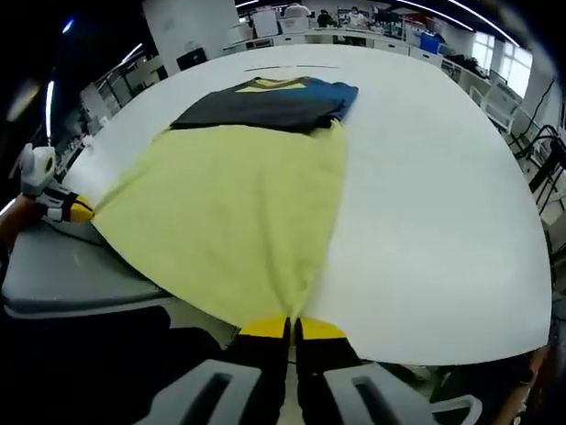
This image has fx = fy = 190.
How far off is the point at (x=154, y=87) from the point at (x=444, y=150) (centimetres)?
161.5 cm
In three-dimensional space, how far apart are the point at (x=244, y=62) and the point at (x=291, y=285) (centimetres)?
80.2 cm
How far into the scene is the point at (x=366, y=265), counting from the camera (centimetres)?
12.0 cm
Can you tell how far the point at (x=244, y=62) is from the camera (centimetres)?
58.0 cm
does the point at (x=429, y=346) sit closer to the lens than the point at (x=331, y=91) does
yep
